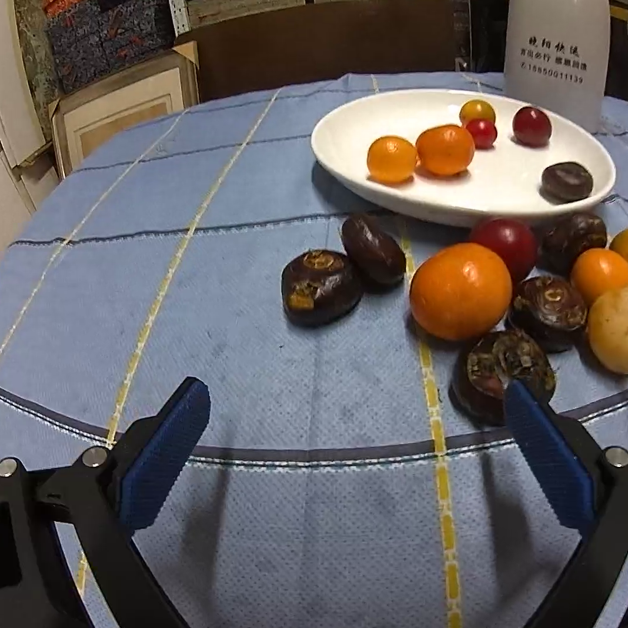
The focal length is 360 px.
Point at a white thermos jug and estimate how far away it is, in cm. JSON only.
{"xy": [558, 9], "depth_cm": 26.7}
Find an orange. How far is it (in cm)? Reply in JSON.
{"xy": [460, 293], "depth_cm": 14.4}
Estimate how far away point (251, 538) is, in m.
0.110
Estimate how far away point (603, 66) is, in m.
0.302
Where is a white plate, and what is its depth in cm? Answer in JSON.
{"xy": [500, 184], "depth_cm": 26.1}
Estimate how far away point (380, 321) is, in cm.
18.3
